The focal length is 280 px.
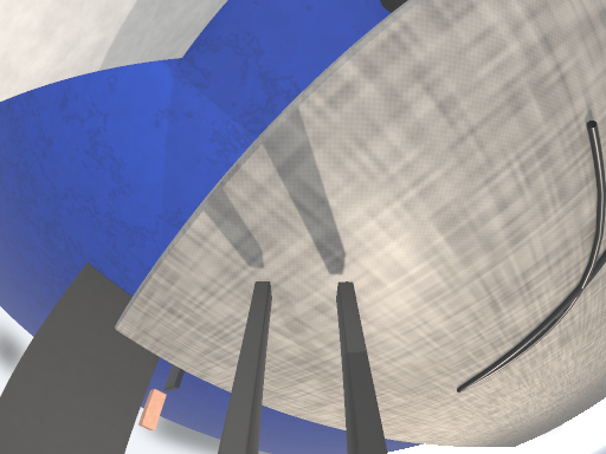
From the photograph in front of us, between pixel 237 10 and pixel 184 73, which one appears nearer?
pixel 237 10

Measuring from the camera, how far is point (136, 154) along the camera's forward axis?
85.1 centimetres

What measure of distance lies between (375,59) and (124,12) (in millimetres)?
489

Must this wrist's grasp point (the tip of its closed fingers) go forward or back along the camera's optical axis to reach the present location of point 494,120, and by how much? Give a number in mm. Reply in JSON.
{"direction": "back", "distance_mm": 43}

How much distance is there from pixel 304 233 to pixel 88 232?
143.1 cm

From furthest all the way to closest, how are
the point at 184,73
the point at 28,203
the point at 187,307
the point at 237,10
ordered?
the point at 28,203 → the point at 184,73 → the point at 237,10 → the point at 187,307

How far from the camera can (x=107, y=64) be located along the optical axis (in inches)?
14.73

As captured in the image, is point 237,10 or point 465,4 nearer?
point 465,4

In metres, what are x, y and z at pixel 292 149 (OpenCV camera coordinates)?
(-0.004, -0.029, 0.100)

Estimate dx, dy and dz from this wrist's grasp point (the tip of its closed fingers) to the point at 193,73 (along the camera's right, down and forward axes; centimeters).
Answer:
(-32.4, -48.2, 56.8)

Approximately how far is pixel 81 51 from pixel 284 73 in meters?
0.532

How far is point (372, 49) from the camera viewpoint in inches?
3.03

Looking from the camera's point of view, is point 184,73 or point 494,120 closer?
point 494,120

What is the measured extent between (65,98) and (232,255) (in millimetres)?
1172

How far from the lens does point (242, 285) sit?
0.143 metres

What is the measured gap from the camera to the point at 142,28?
38.3cm

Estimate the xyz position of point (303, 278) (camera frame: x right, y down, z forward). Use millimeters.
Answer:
(0, 26, 137)

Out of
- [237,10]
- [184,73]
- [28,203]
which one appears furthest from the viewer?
[28,203]

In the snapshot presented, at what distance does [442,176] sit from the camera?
101mm

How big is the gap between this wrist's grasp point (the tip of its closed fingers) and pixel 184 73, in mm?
828

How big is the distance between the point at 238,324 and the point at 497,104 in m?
0.179

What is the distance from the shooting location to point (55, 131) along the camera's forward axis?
0.792m

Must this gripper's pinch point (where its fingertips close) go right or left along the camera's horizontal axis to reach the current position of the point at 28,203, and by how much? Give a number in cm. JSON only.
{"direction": "left", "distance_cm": 153.5}

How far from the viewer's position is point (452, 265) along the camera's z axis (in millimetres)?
126

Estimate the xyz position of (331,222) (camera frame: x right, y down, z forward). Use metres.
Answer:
(0.012, -0.002, 0.117)

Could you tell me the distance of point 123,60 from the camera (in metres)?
0.417

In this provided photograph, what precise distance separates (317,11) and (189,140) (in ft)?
1.804
